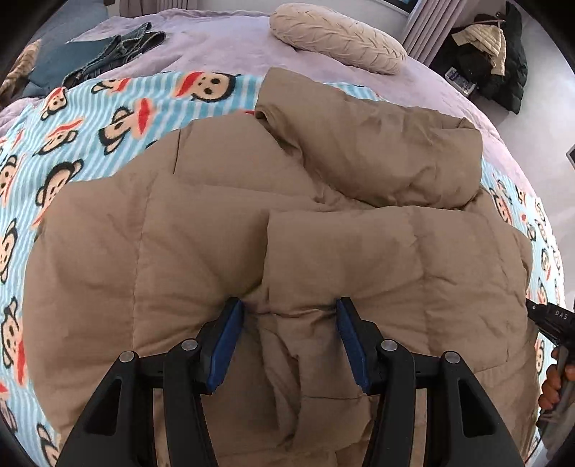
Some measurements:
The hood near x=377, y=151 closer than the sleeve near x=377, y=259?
no

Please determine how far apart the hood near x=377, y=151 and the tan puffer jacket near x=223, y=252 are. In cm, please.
That's roughly 11.5 cm.

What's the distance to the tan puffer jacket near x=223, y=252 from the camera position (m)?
It's 0.098 m away.

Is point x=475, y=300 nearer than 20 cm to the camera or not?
yes

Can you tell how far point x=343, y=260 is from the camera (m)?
Roughly 0.100 m from the viewpoint.

